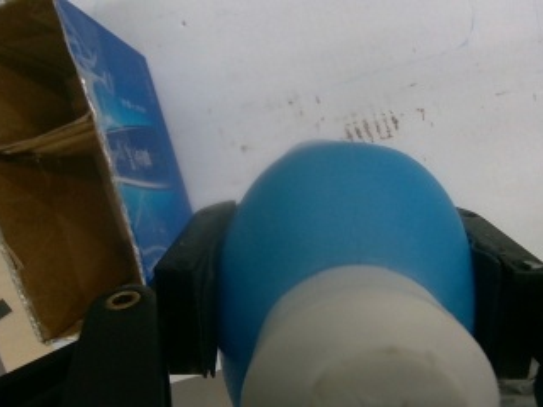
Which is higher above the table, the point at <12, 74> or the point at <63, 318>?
point at <63, 318>
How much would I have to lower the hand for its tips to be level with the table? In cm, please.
33.3
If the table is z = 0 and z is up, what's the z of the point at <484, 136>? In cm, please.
0.0
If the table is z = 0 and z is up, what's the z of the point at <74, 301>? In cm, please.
12.7
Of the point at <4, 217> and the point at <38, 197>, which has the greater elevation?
point at <4, 217>
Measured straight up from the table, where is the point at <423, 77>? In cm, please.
0.0
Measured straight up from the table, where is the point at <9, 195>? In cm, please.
15.0
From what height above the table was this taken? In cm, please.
44.4
